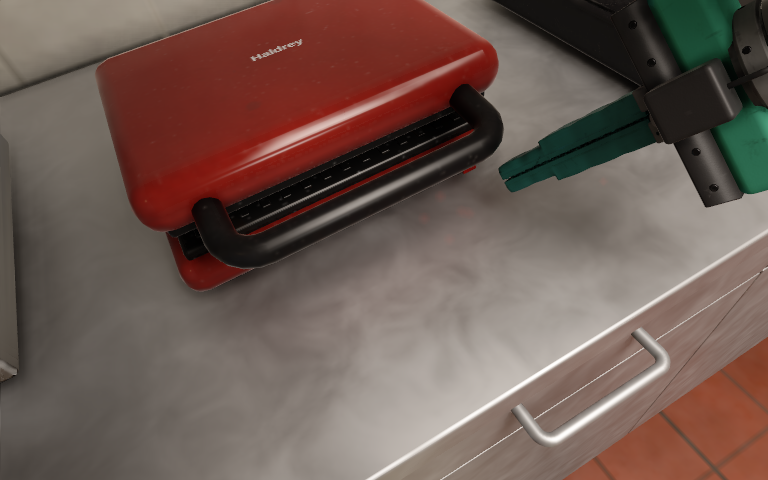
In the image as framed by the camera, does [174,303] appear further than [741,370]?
No

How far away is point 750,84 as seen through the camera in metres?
0.252

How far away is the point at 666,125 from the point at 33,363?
18.82 inches

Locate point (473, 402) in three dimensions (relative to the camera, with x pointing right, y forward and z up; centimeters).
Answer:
(6.0, 32.9, -10.9)

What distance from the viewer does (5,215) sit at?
1.513 feet

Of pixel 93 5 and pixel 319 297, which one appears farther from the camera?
pixel 93 5

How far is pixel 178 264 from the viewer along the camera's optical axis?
0.381 meters

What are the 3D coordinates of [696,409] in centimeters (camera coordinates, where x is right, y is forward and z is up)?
(73.8, 115.8, -40.0)

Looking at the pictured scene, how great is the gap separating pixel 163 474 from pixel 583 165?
1.166 ft

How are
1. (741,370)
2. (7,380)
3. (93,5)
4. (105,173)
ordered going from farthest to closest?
(741,370) > (93,5) > (105,173) > (7,380)

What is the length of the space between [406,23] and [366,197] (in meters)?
0.181

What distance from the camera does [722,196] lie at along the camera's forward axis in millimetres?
289

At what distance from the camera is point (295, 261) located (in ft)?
1.388

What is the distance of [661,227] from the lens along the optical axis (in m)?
0.401

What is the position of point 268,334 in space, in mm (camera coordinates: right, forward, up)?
(-90, 381, -73)

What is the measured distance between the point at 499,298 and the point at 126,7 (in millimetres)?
637

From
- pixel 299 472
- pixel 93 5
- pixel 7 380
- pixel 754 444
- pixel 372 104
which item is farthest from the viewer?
pixel 754 444

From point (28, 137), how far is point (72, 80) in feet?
0.392

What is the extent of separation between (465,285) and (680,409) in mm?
1068

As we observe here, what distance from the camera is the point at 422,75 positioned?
365 mm

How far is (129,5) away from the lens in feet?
2.187

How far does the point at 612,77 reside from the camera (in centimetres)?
53.3

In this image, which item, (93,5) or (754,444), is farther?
(754,444)
